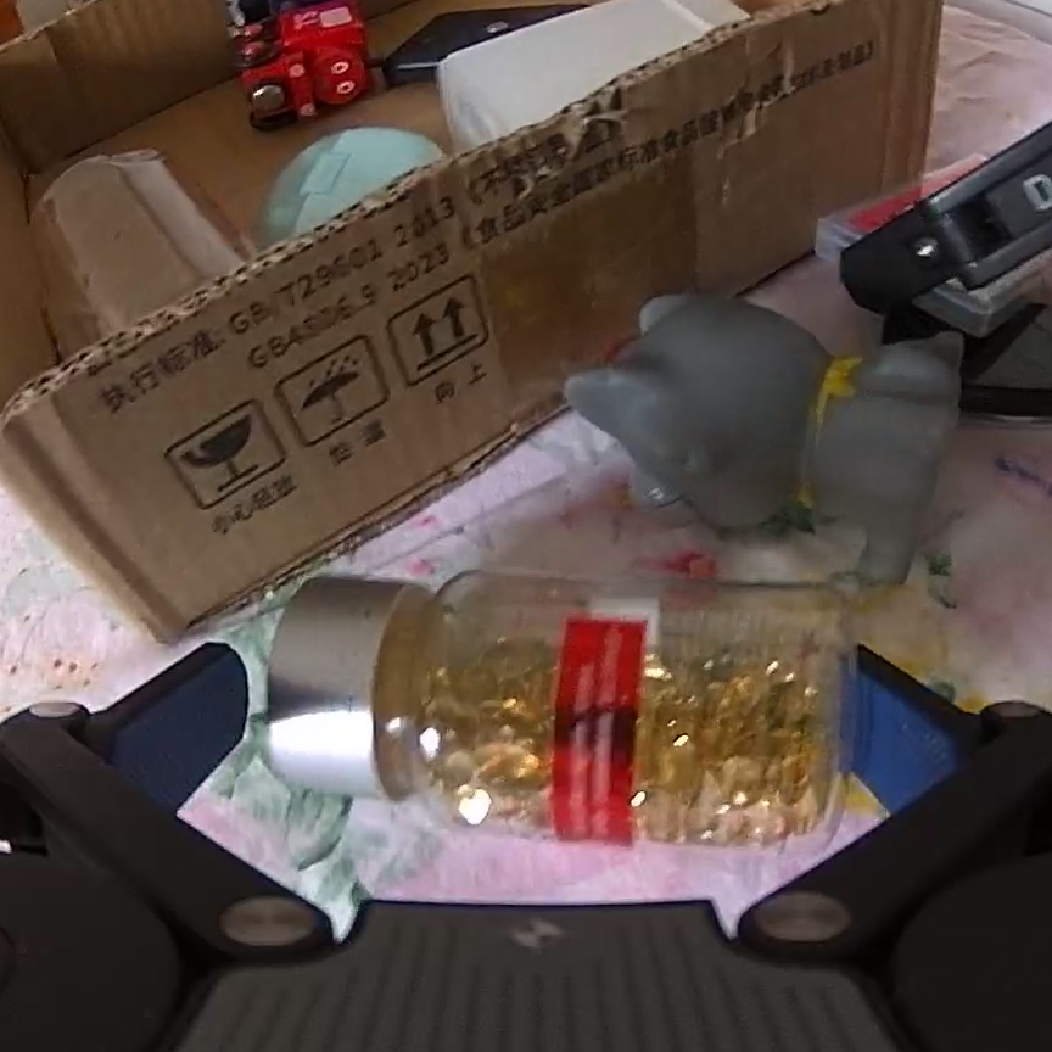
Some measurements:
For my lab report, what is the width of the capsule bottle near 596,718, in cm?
Around 4.0cm across.

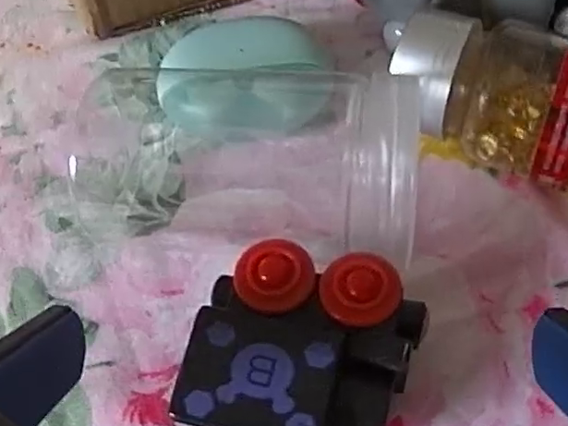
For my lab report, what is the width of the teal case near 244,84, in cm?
Around 5.9cm across.

